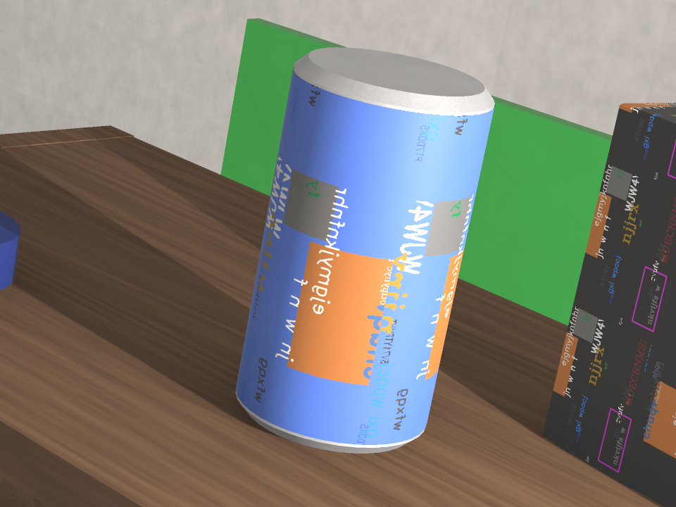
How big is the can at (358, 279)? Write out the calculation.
True size ~ 13.3 cm
Endpoints: (328, 450), (399, 54)
Size in the image = sqrt((399 - 328)**2 + (450 - 54)**2) = 402 px
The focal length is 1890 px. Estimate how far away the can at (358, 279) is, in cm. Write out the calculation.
Distance = focal length * true size / size in the image = 1890 * 13.3 / 402 = 62.5 cm
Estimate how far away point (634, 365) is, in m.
0.628
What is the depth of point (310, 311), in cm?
60.2
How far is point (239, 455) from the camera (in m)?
0.601
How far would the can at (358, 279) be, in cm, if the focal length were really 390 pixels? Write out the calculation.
Distance = focal length * true size / size in the image = 390 * 13.3 / 402 = 12.9 cm
